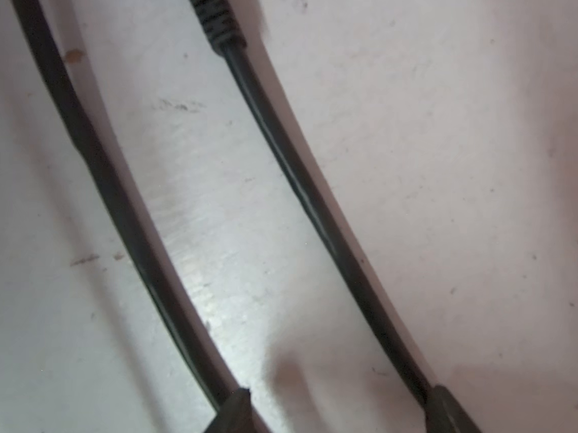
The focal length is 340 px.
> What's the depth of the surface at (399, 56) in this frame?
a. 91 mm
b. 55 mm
a
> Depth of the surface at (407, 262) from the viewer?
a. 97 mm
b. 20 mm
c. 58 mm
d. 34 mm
a
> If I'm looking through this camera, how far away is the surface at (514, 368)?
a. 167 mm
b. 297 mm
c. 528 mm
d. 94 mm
d
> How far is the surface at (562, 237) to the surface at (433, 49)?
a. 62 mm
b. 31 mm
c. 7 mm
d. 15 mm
a
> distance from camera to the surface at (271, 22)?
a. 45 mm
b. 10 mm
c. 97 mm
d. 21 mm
c
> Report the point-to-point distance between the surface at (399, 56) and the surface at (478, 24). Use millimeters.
23 mm
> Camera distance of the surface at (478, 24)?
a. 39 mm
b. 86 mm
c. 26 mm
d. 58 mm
b
